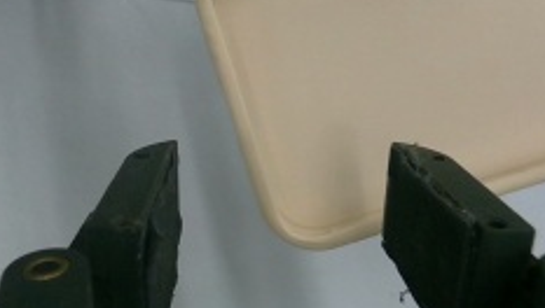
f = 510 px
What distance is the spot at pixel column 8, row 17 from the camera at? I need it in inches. Looks like 7.9 in.
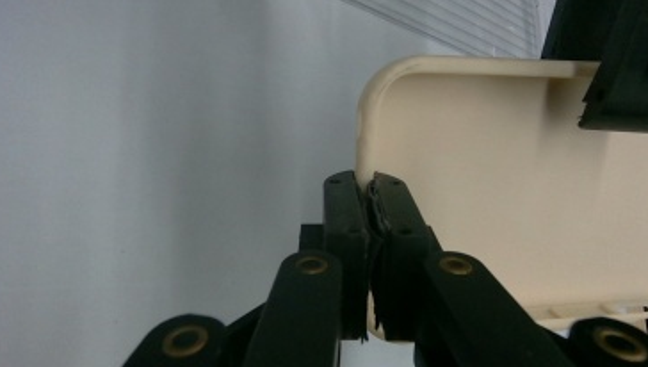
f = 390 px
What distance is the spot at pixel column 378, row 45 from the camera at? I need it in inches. Looks like 9.2 in.
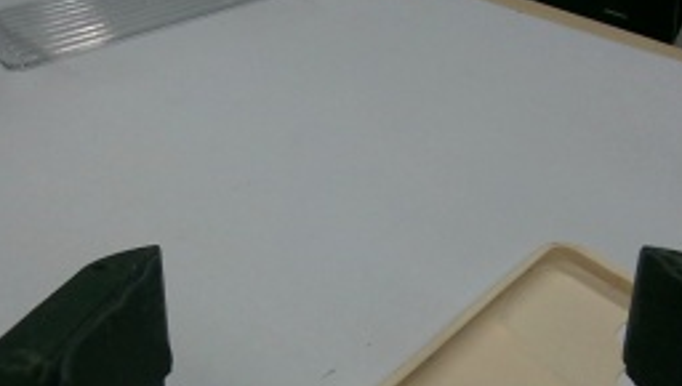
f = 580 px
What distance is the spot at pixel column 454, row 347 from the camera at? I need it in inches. Looks like 8.1 in.
